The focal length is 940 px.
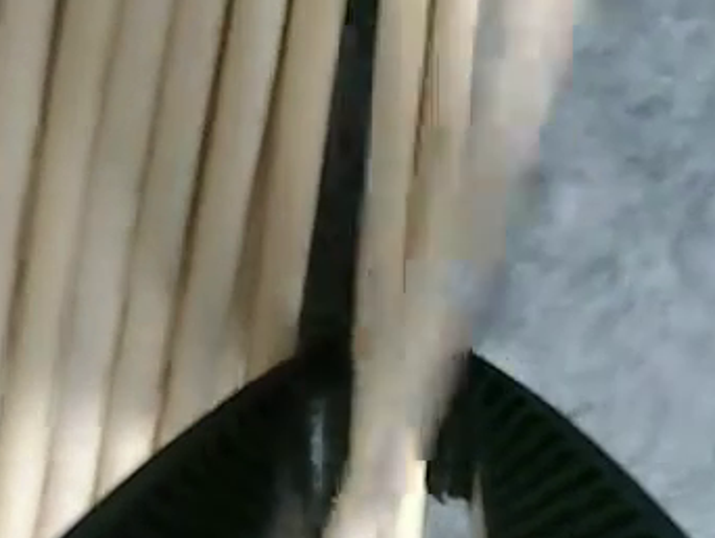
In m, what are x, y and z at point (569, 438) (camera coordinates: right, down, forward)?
(0.024, 0.019, 0.106)

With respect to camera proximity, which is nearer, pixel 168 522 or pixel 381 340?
pixel 168 522

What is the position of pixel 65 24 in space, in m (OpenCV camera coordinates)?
(-0.032, -0.027, 0.106)

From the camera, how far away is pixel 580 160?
119mm

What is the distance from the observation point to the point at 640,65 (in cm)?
11.5

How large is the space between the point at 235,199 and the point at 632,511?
5.6cm

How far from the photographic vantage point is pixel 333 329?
12.1 cm

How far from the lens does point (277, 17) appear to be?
0.360ft

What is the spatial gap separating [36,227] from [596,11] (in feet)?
0.235

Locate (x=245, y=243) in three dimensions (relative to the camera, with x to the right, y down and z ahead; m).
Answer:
(-0.013, -0.003, 0.115)

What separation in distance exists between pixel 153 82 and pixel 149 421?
42 millimetres

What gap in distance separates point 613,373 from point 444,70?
0.160ft

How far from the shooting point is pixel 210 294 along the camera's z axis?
116 mm

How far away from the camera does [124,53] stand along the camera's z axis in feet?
0.349

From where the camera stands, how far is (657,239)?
4.81 inches

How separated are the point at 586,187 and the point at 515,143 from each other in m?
0.011

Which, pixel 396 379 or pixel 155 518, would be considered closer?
pixel 155 518

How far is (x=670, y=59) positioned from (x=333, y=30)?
4.2 centimetres

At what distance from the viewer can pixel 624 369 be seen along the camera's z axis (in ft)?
0.420

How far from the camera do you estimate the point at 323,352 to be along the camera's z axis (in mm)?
119

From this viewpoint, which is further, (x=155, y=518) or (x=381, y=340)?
(x=381, y=340)
